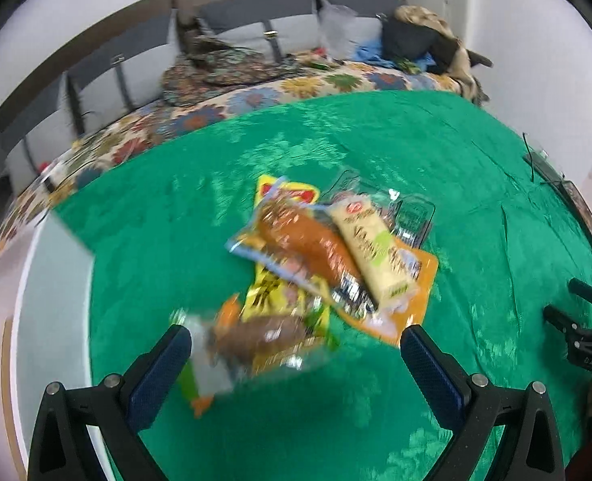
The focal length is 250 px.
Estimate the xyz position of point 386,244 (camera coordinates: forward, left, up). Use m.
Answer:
(0.188, -0.071, -0.003)

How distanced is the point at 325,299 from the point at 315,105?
0.376 meters

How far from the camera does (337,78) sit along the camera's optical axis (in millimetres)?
724

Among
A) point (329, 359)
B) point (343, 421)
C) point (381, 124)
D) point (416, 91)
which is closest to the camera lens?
point (343, 421)

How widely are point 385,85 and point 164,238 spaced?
2.830 ft

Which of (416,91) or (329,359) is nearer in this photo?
(329,359)

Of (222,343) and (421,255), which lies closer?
(222,343)

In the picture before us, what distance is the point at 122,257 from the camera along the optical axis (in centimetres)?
23.9

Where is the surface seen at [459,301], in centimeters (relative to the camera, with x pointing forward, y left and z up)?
(17.8, -14.4, -5.1)

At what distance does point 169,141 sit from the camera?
388 mm

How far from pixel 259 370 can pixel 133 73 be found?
3.831ft

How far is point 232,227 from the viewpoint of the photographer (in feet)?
0.813

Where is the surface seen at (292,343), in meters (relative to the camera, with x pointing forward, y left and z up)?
(0.154, 0.002, -0.068)

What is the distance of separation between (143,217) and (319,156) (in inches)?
9.43

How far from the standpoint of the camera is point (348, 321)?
0.180 meters

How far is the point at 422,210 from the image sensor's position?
230 mm

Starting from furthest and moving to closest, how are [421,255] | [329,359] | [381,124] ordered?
[381,124]
[421,255]
[329,359]

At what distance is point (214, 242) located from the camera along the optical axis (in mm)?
238

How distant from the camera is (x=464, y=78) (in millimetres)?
770

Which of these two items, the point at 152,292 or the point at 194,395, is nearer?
the point at 194,395

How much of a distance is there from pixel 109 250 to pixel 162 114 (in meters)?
0.653

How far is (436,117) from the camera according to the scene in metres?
0.383

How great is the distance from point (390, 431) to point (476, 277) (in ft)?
0.520
